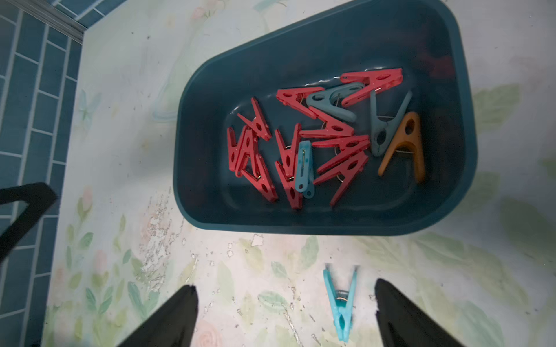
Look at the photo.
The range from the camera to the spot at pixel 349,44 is 18.6 cm.
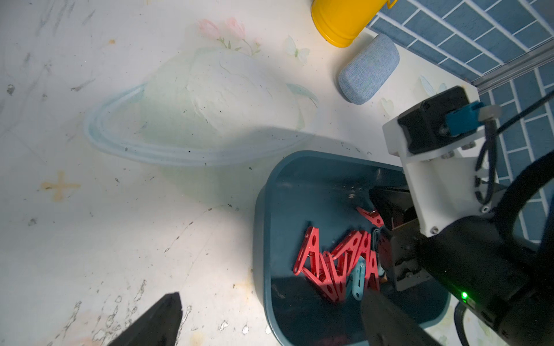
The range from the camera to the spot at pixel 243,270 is 20.8 cm.
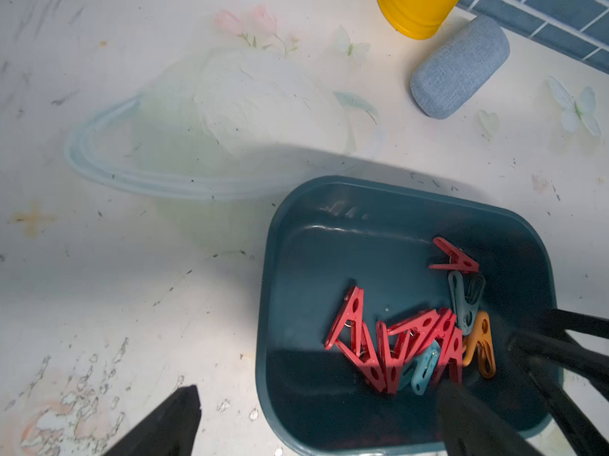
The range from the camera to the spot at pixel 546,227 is 31.3 cm.
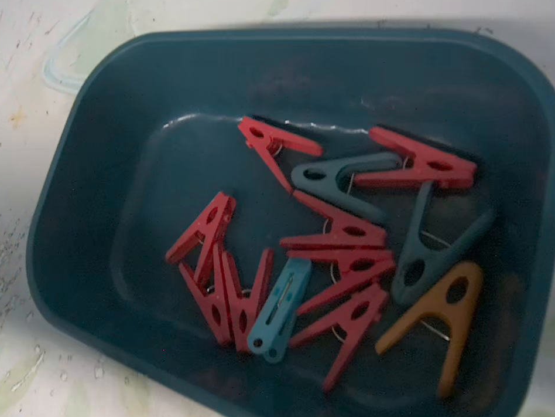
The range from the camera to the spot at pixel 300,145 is 24.6 cm.
